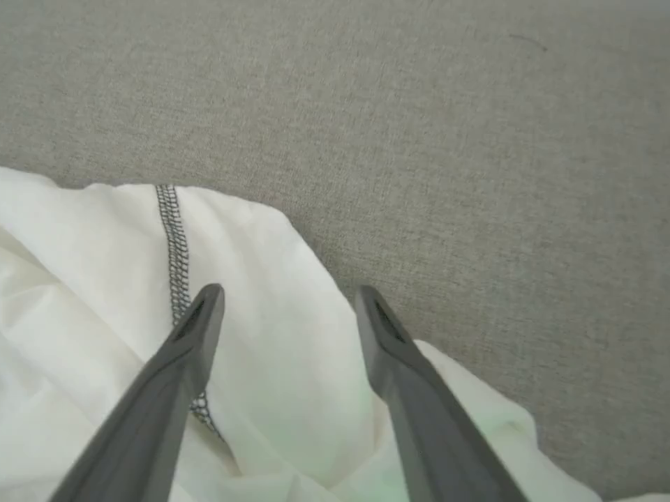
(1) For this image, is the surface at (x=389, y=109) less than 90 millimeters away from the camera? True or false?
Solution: False
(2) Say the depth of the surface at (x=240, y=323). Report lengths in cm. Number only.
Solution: 12.1
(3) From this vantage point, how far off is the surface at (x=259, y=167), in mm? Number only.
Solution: 167
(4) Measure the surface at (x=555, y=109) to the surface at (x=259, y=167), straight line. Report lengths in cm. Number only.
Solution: 15.2
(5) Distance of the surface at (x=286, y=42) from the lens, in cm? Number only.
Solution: 19.7
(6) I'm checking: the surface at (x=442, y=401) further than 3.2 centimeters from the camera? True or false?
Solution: True
